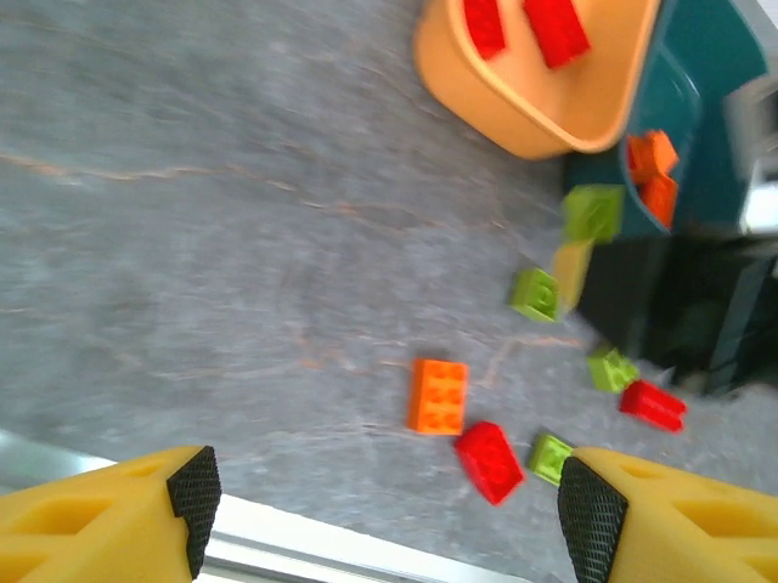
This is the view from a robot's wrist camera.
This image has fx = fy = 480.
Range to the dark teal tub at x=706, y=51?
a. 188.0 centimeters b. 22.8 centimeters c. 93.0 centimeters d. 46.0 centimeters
d
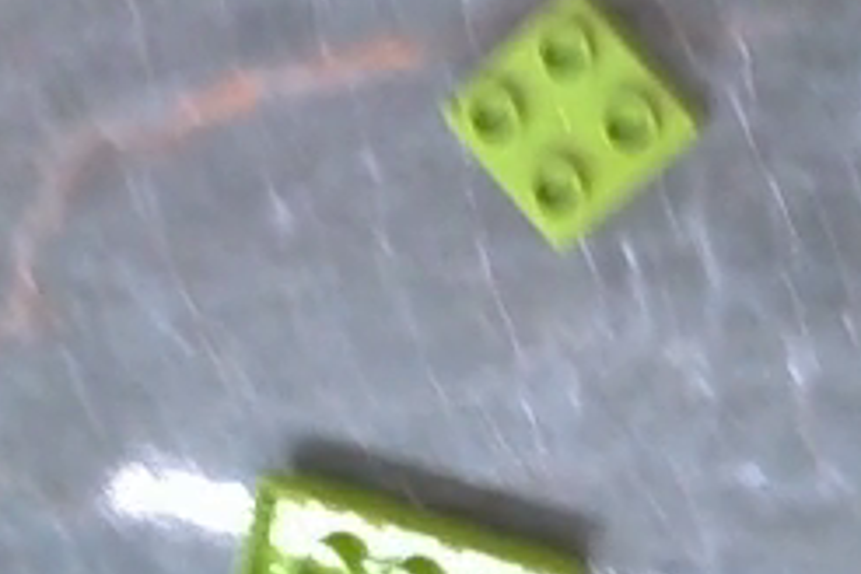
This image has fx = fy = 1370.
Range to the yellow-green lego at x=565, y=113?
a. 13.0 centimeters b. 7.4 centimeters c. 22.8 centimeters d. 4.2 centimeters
c
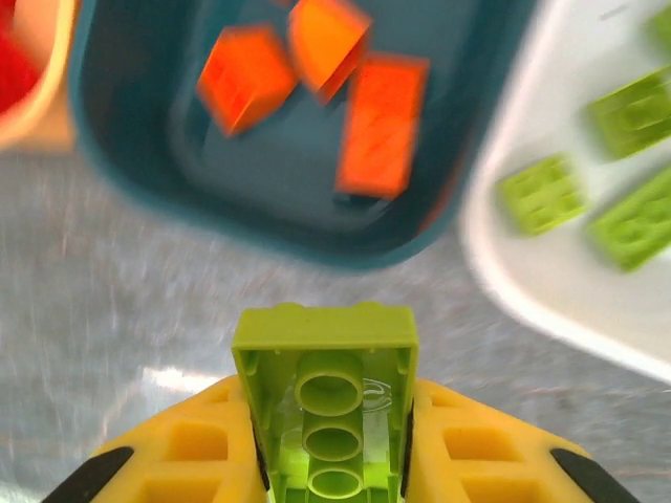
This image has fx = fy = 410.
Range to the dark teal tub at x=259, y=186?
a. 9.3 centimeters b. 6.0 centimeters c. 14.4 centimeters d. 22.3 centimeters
d
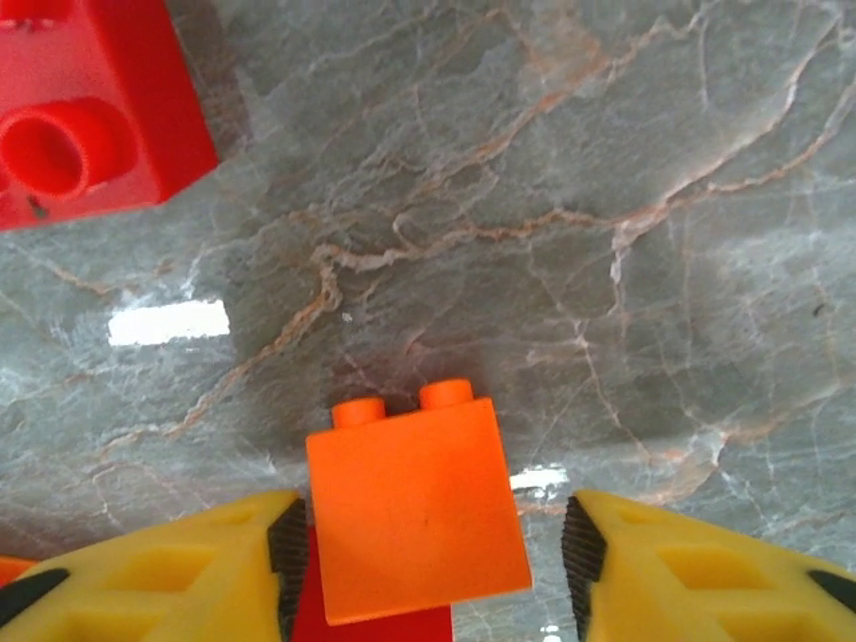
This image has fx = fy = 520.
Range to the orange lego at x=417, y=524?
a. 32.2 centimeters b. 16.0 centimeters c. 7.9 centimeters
c
